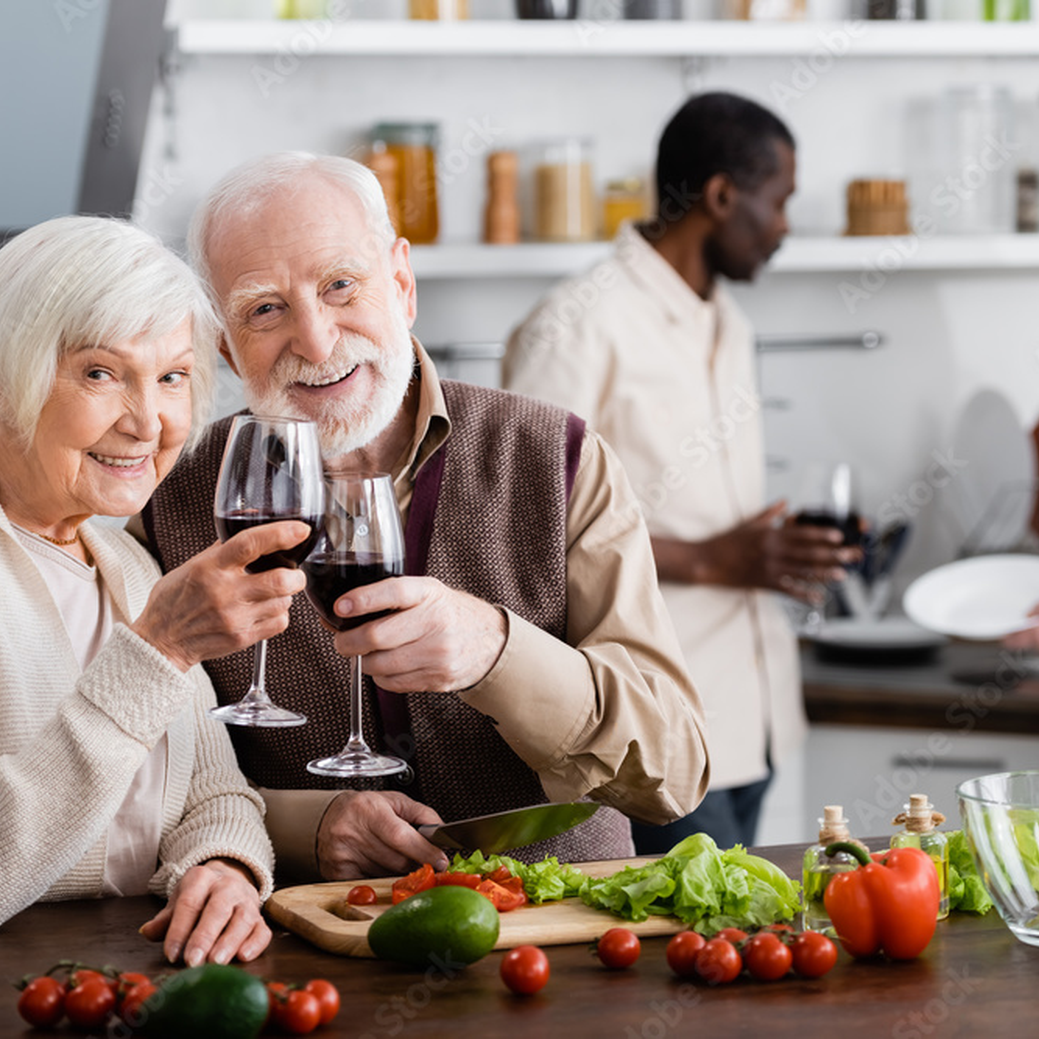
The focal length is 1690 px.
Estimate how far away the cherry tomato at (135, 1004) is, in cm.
116.0
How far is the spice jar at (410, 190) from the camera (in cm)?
330.1
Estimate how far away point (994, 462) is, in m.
3.76
